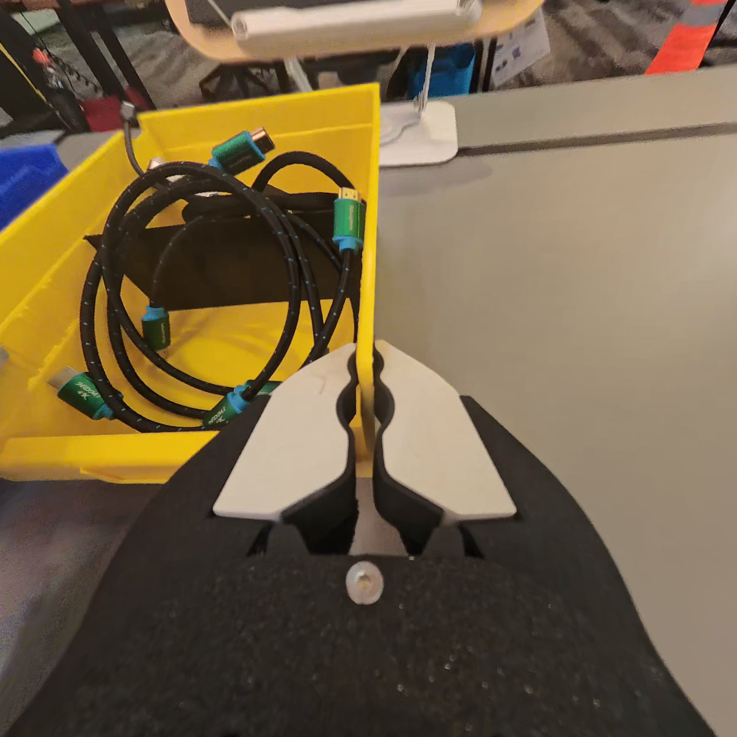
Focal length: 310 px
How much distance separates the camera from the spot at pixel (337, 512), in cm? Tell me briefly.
The spot at pixel (337, 512) appears at a camera distance of 7.2 cm.
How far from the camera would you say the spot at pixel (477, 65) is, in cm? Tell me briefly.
The camera sees the spot at pixel (477, 65) at a depth of 177.3 cm.
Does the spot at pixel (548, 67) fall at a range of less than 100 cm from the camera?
No.
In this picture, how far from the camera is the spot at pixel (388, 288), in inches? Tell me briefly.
The spot at pixel (388, 288) lies at roughly 10.7 in from the camera.
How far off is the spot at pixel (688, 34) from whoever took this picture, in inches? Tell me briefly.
From the viewpoint of this photo, the spot at pixel (688, 34) is 44.5 in away.
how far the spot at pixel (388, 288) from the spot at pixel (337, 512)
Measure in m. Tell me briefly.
Between the spot at pixel (388, 288) and the spot at pixel (337, 512), the distance is 0.227 m.
